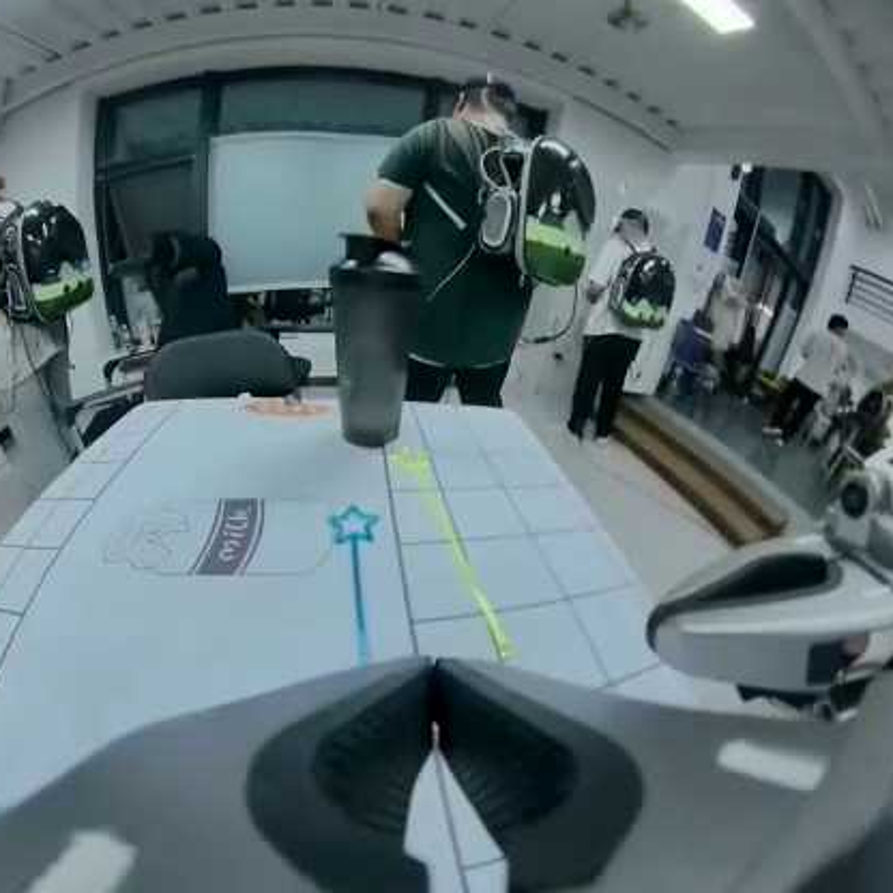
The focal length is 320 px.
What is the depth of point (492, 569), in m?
0.24
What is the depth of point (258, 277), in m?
2.15
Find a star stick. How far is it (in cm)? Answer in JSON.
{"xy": [357, 591], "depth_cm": 21.4}
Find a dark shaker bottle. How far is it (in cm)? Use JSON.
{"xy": [372, 350], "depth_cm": 29.7}
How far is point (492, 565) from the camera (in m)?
0.25
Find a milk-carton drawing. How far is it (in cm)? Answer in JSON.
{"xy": [215, 535], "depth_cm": 23.3}
